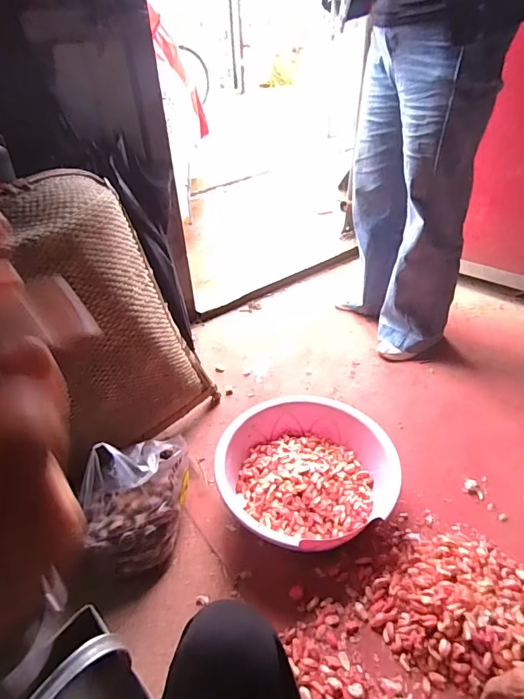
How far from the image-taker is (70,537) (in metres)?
0.177

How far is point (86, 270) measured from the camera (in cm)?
76.4

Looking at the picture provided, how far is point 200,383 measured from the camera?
1.132m

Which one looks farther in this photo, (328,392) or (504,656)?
(328,392)

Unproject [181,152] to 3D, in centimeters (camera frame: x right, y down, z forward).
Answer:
(-34.1, -83.0, 184.8)

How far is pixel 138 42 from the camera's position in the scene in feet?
3.299

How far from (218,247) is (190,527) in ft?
4.490

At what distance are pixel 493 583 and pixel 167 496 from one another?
24.13 inches

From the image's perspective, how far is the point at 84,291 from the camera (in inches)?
30.51

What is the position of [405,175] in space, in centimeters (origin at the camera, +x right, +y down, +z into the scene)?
(35.6, -43.3, 108.7)

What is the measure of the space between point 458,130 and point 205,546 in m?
1.041

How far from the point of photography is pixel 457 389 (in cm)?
121.0

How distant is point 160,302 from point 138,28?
62.2 cm

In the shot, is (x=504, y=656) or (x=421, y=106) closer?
(x=504, y=656)

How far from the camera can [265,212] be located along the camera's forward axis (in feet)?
7.543

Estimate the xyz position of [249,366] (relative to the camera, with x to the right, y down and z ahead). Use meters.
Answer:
(-0.037, 0.050, 1.302)

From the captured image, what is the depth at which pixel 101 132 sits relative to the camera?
1.060 metres

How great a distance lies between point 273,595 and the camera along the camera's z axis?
0.803 m

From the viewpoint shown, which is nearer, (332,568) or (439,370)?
(332,568)

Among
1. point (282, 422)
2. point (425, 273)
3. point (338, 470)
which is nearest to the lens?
point (338, 470)

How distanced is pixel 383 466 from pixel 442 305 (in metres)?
0.564

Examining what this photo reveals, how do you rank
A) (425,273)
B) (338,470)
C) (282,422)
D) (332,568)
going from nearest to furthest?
(332,568)
(338,470)
(282,422)
(425,273)

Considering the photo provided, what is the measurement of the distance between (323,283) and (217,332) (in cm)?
47.3
